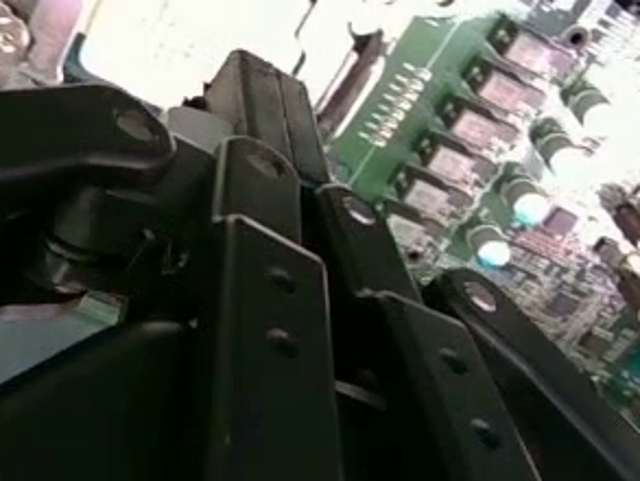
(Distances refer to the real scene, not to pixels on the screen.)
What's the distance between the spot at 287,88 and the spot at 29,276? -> Approximately 62 millimeters.
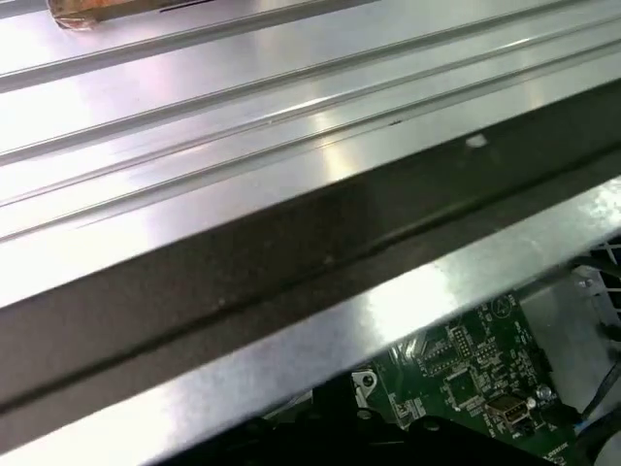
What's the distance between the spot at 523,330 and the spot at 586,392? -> Approximately 63 millimeters.
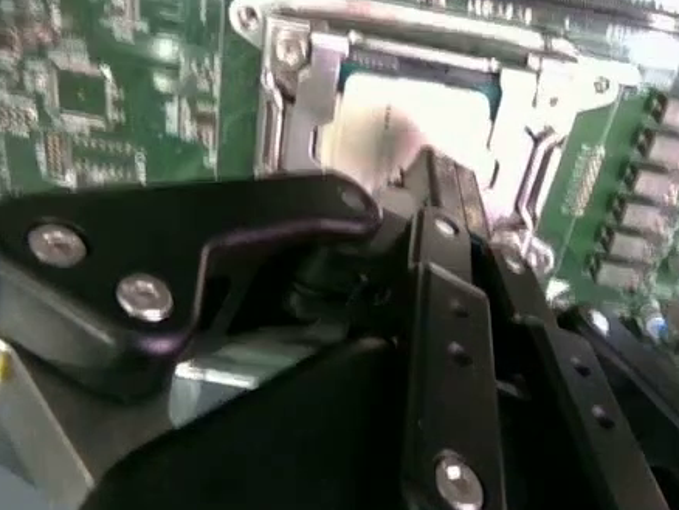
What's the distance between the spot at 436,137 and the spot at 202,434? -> Approximately 116 millimeters.
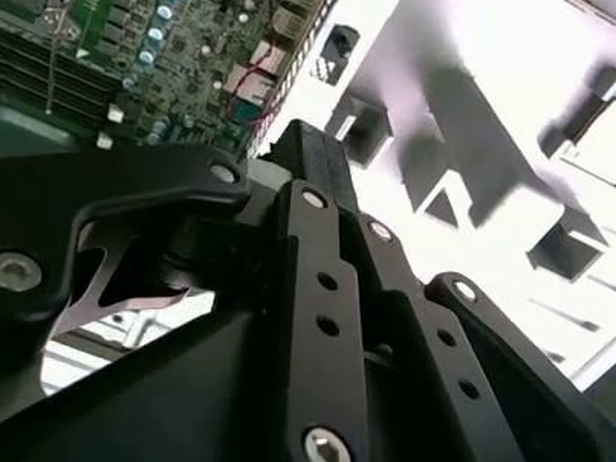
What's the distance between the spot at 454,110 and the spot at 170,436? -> Approximately 314 millimeters.
